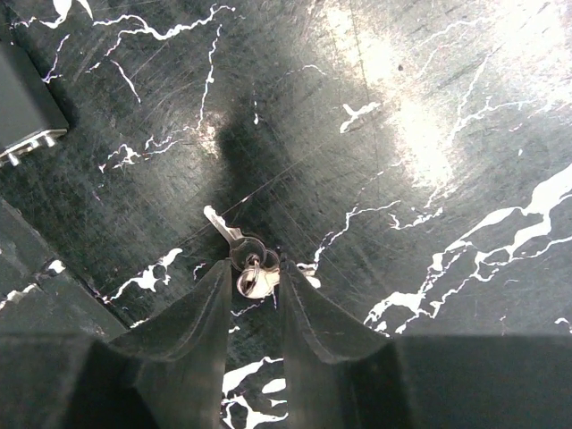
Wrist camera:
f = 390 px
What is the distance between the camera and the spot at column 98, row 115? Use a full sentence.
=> The photo places the spot at column 98, row 115 at a depth of 0.140 m.
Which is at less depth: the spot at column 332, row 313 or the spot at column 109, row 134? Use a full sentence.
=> Between the spot at column 332, row 313 and the spot at column 109, row 134, the lens is nearest to the spot at column 332, row 313.
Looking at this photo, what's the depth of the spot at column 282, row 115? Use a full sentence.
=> Judging by eye, the spot at column 282, row 115 is 0.141 m from the camera.
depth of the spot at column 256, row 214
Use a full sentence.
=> From the lens, the spot at column 256, row 214 is about 0.154 m away.
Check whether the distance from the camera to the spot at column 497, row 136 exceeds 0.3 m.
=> No
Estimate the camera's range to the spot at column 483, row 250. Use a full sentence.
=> The camera is separated from the spot at column 483, row 250 by 0.161 m.
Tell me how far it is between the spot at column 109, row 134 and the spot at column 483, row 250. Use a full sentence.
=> distance from the spot at column 109, row 134 to the spot at column 483, row 250 is roughly 0.154 m
